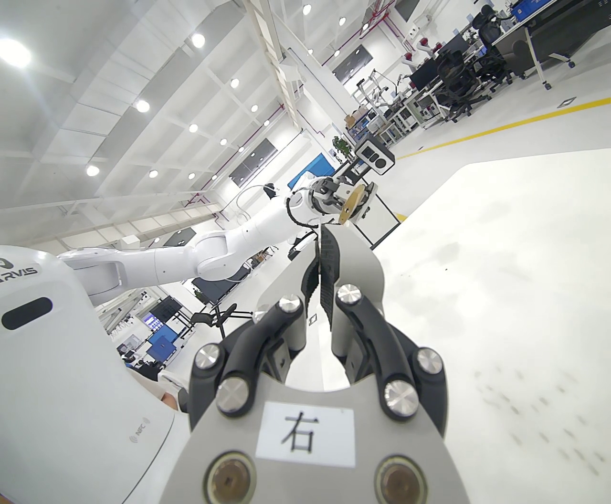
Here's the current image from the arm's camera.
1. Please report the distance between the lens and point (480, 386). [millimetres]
approximately 215 mm
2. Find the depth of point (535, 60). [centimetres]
approximately 209.5 cm
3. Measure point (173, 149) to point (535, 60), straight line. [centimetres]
approximately 575.0 cm
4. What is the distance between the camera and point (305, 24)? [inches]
approximately 177.8 in
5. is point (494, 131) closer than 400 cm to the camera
yes
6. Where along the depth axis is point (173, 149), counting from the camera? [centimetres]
approximately 465.0 cm
